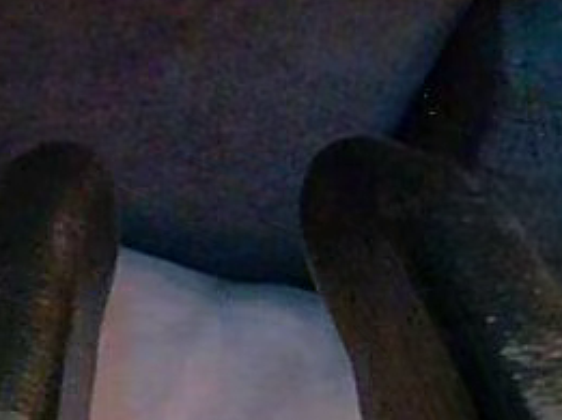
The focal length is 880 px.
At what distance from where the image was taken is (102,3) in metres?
0.189

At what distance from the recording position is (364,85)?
23.3 centimetres

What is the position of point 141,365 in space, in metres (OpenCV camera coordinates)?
(-0.040, 0.044, 0.250)

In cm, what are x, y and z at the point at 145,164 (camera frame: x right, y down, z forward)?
(-3.9, -1.4, 25.1)

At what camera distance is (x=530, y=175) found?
260 millimetres

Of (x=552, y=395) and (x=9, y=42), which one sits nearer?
(x=552, y=395)

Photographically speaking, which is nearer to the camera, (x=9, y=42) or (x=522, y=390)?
(x=522, y=390)

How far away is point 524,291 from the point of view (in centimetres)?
7.0

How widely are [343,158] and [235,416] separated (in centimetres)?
16.8

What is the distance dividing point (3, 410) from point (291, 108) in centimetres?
18.1

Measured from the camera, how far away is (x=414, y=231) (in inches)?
3.03

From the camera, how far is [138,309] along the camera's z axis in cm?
25.5

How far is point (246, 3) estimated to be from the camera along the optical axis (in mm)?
196

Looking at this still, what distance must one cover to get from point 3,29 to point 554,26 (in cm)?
13.5

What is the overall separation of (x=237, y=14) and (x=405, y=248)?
0.438 ft

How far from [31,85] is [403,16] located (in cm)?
9.4

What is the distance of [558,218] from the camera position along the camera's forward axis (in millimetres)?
275

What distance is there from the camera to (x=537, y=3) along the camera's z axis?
0.716 ft

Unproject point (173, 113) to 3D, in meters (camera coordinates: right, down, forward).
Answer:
(-0.029, -0.026, 0.231)

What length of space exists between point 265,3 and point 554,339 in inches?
5.69
